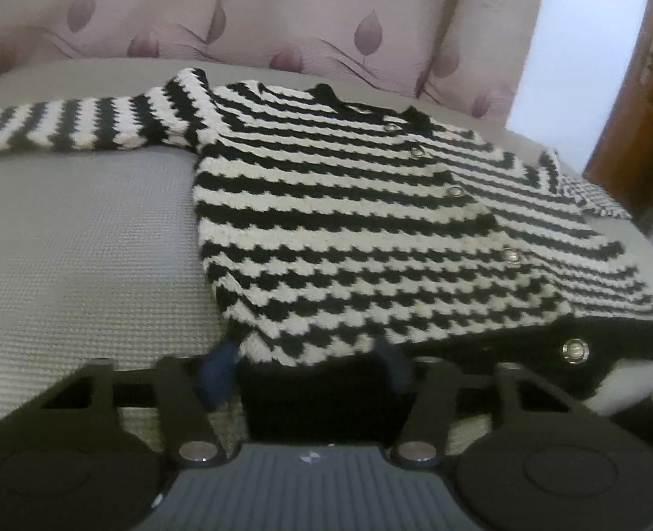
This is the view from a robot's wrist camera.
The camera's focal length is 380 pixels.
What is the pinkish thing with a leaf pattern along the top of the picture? Patterned fabric, perhaps cushions
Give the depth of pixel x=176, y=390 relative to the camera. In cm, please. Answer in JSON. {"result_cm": 8.1}
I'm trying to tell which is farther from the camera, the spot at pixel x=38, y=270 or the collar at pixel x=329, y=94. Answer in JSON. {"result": "collar"}
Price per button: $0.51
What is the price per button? $0.51
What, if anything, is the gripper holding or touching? It doesn't seem to be holding anything
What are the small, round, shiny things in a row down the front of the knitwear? Buttons
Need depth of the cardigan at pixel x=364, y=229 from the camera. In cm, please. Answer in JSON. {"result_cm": 24.7}
